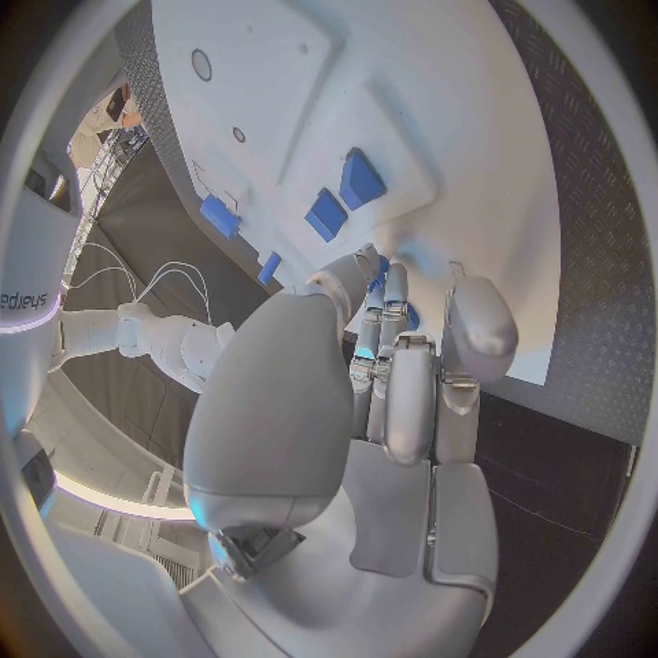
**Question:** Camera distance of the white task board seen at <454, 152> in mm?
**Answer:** roughly 53 millimetres

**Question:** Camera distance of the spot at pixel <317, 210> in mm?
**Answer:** roughly 106 millimetres

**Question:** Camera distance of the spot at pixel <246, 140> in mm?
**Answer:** roughly 101 millimetres

